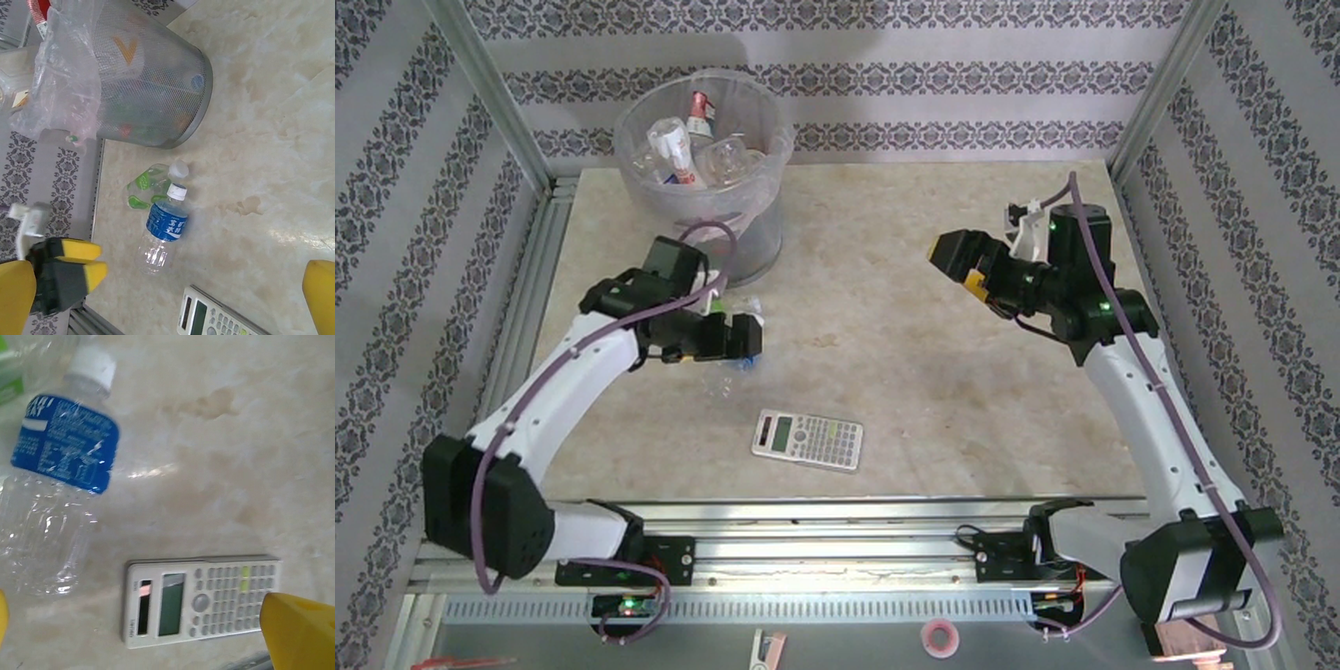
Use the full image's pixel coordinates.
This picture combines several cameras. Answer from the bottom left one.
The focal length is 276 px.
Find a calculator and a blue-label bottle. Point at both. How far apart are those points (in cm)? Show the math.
Calculator: at (204, 596), depth ≈ 26.1 cm
Blue-label bottle: at (56, 496), depth ≈ 17.5 cm
Gap across the image ≈ 14.9 cm
Depth gap = 26.1 − 17.5 = 8.6 cm
Total distance = √(gap across the image² + depth gap²) = √(14.9² + 8.6²) = 17.2 cm
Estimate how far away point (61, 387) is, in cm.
17.3
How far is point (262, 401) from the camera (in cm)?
27.2
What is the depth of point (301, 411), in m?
0.289
